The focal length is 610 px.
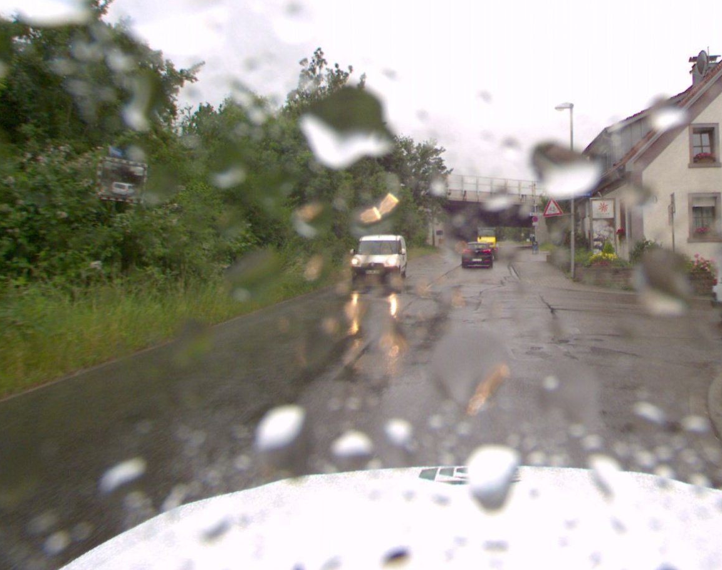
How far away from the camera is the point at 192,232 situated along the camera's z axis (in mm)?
14341

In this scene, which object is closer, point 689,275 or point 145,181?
point 145,181

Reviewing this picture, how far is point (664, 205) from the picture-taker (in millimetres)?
21333

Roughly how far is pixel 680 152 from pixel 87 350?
68.0 ft

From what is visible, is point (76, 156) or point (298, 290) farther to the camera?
point (298, 290)

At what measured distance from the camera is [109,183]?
36.9 feet

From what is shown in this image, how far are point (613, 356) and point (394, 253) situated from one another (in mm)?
15093

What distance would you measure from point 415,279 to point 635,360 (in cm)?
1557

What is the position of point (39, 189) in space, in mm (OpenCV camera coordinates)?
(-4979, -1553, 10570)

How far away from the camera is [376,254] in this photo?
22.0 metres

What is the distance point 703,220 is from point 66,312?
21250 millimetres

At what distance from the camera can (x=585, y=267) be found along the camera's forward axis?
20360 mm

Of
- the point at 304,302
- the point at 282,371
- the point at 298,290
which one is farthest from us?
the point at 298,290

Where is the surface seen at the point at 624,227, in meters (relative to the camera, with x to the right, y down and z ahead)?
(11.17, -2.38, 24.01)

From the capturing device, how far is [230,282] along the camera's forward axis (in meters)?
15.0

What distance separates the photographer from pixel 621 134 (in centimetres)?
2484

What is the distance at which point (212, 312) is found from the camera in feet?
40.8

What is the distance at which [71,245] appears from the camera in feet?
34.7

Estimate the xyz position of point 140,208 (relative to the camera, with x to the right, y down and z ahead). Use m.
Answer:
(-4.05, -1.49, 12.36)

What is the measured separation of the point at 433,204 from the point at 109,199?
66191 mm

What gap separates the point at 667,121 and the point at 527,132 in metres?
5.32

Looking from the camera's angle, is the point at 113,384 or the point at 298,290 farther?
the point at 298,290

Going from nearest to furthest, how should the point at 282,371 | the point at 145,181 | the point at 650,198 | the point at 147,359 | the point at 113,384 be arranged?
the point at 282,371 < the point at 113,384 < the point at 147,359 < the point at 145,181 < the point at 650,198
